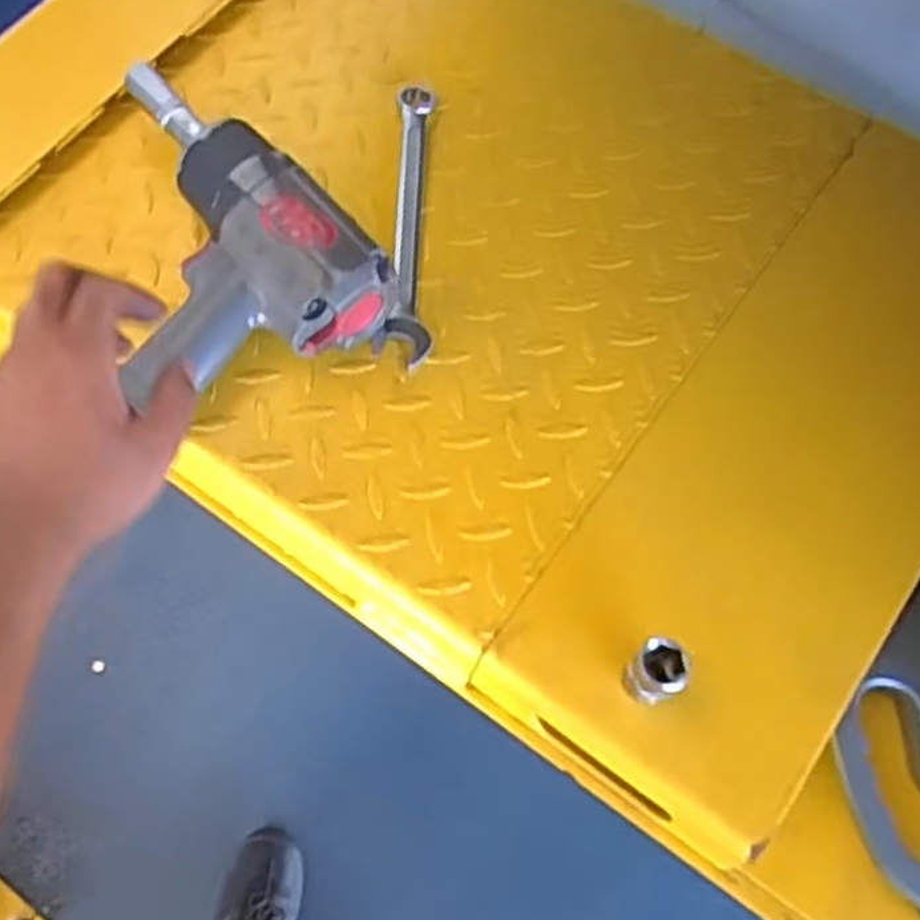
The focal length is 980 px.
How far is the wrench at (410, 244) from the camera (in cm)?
65.7
